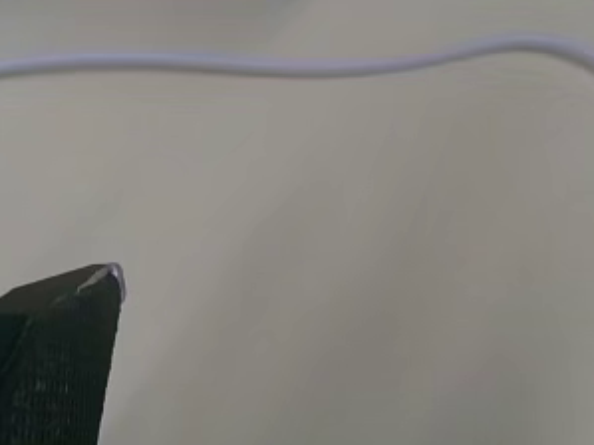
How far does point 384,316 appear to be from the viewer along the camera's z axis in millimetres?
211

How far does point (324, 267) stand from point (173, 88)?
0.084m

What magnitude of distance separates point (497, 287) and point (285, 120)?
3.39 inches

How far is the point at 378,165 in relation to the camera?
24.0cm

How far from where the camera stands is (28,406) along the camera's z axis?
7.4cm

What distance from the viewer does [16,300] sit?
8.4 centimetres

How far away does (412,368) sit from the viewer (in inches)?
7.97

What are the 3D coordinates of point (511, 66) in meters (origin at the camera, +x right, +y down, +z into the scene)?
(0.073, -0.053, 0.263)

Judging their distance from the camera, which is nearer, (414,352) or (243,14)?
(414,352)

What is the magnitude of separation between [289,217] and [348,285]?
0.028m

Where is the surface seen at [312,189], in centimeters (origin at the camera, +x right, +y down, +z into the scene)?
(0.5, -1.0, 23.5)

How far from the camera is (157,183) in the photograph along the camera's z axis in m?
0.237

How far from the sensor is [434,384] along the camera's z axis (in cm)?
20.0

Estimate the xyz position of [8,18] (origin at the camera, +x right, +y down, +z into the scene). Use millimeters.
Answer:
(-102, -72, 279)

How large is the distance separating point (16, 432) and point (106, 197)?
6.63 inches

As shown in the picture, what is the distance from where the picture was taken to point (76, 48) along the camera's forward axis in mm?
270

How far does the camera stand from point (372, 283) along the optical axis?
217 millimetres

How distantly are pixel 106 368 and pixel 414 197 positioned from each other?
0.149 meters

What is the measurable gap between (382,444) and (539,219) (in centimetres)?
8.3
